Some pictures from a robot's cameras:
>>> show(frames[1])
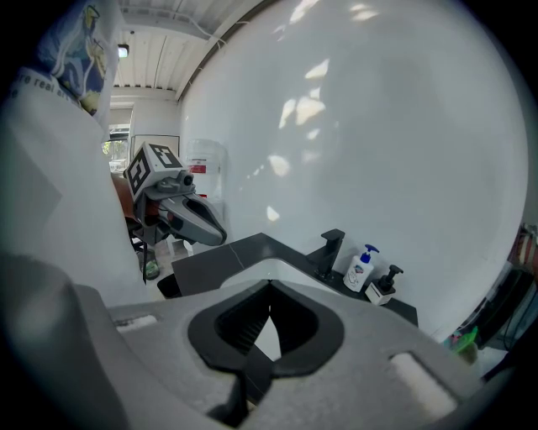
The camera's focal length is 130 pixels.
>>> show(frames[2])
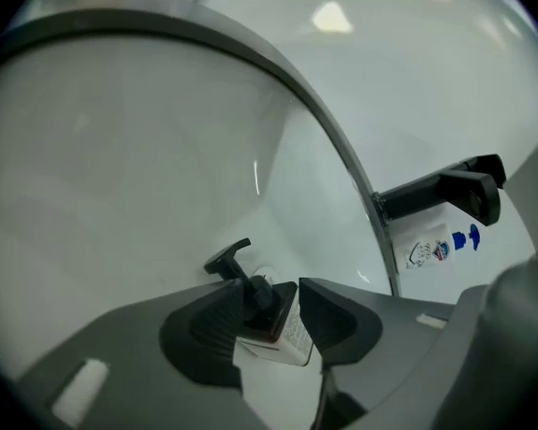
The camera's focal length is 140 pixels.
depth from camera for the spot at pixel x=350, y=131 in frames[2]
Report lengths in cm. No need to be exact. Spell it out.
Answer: Twenty-two centimetres
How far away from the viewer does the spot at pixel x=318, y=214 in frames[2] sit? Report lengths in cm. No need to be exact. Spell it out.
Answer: Nineteen centimetres
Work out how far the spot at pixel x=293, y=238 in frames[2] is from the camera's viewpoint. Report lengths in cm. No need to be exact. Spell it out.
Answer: Nineteen centimetres
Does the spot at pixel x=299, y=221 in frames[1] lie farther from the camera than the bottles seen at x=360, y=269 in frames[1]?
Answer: Yes
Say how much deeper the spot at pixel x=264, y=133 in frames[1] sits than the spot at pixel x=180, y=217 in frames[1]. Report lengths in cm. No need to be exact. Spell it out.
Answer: Forty-six centimetres
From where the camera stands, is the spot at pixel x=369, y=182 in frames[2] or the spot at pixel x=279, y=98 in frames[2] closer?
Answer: The spot at pixel x=279, y=98 in frames[2]
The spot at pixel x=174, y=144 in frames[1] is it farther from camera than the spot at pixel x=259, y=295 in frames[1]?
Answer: Yes
